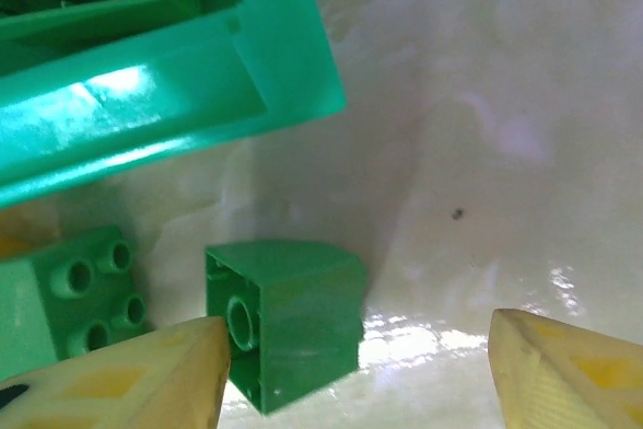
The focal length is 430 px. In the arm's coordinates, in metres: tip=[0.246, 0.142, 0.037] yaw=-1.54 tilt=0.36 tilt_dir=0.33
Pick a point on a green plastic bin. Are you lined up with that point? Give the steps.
Green plastic bin: pixel (163, 90)
Spot straight below the gripper: (364, 304)
Gap right in the image ~ -0.033 m
Gap up in the image ~ 0.053 m
Image right, in the arm's axes = (cos(yaw), sin(yaw)) = (cos(-1.54), sin(-1.54)) = (0.031, -1.000)
Image up, in the arm's axes = (-sin(yaw), cos(yaw)) = (1.000, 0.031)
Move = gap right * image right + gap up * image up = -0.033 * (0.031, -1.000) + 0.053 * (1.000, 0.031) = (0.052, 0.035) m
Goal = tip + move = (0.246, 0.142) + (0.052, 0.035) = (0.298, 0.177) m
Distance to move = sqrt(0.052**2 + 0.035**2) = 0.063 m
Lined up (within 0.02 m)? 0.063 >= 0.02, so no
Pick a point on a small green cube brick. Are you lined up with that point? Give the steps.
Small green cube brick: pixel (294, 332)
Spot straight below the gripper: (364, 304)
Gap right in the image ~ -0.015 m
Gap up in the image ~ -0.001 m
Image right, in the arm's axes = (cos(yaw), sin(yaw)) = (cos(-1.54), sin(-1.54)) = (0.031, -1.000)
Image up, in the arm's axes = (-sin(yaw), cos(yaw)) = (1.000, 0.031)
Move = gap right * image right + gap up * image up = -0.015 * (0.031, -1.000) + (-0.001) * (1.000, 0.031) = (-0.001, 0.015) m
Goal = tip + move = (0.246, 0.142) + (-0.001, 0.015) = (0.245, 0.157) m
Distance to move = sqrt((-0.001)**2 + 0.015**2) = 0.015 m
Lined up (within 0.02 m)? 0.015 < 0.02, so yes
